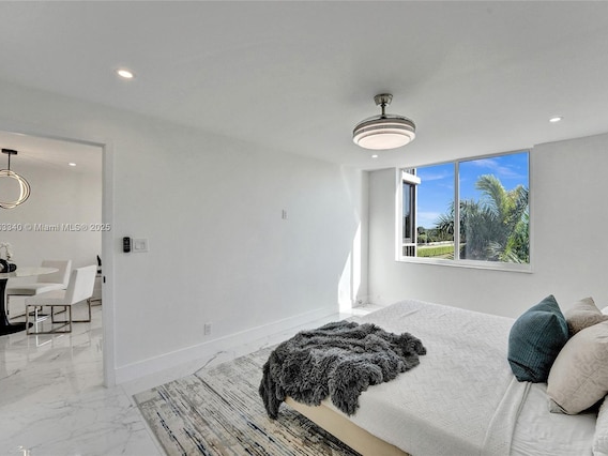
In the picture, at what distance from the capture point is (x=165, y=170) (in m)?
3.04

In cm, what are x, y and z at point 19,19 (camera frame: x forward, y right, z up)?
(158, -145, 107)

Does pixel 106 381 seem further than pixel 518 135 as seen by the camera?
No

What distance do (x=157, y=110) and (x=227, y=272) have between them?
1.82m

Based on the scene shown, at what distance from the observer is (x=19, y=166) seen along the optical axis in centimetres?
505

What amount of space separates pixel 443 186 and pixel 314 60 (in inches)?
141

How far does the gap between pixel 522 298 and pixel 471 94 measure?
288 cm

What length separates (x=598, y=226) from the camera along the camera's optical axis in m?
3.17

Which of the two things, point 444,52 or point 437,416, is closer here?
point 437,416

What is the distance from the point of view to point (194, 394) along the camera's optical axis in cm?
253

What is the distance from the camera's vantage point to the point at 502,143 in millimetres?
3602

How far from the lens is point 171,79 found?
2174mm

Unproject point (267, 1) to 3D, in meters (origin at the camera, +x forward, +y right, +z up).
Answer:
(1.40, -0.17, 1.07)

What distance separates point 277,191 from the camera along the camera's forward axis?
4.00 meters

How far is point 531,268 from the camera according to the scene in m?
3.68

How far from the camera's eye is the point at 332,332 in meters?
2.38

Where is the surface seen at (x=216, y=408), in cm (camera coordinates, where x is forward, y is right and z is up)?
(232, -67, -139)

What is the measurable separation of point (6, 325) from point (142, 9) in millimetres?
4830

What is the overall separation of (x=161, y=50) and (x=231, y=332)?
289 cm

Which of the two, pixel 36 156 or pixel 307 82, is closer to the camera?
pixel 307 82

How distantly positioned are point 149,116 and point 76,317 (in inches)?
144

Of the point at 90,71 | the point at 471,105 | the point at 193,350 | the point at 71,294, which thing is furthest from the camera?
the point at 71,294

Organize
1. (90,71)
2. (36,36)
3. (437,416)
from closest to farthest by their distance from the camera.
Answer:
(437,416)
(36,36)
(90,71)
